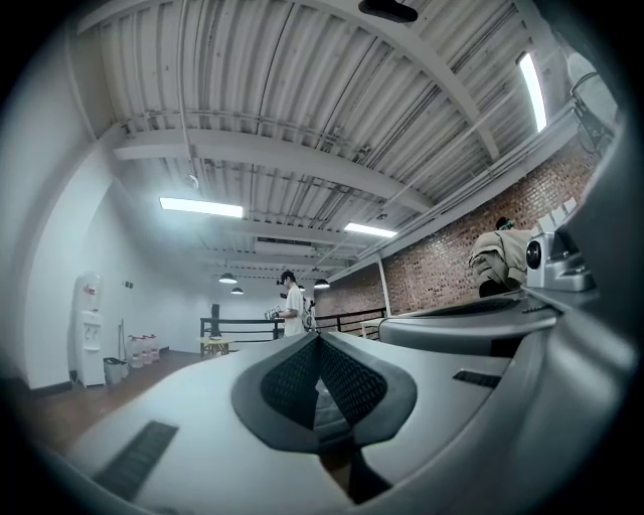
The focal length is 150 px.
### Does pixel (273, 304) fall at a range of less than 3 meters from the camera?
No

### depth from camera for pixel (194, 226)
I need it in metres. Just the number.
2.6

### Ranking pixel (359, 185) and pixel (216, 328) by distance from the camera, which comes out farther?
pixel (216, 328)

